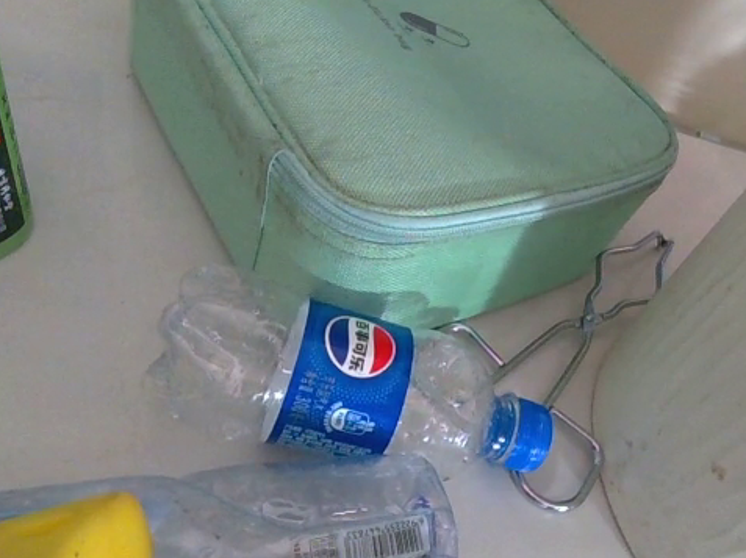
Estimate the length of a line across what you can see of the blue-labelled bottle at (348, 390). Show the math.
Actual size ≈ 15.5 cm
Endpoints: (162, 333), (547, 451)
Size in the image = sqrt((547 - 162)^2 + (451 - 333)^2) = 403 px
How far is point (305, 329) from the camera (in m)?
0.215
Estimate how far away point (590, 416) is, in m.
0.315
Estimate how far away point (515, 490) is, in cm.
27.4
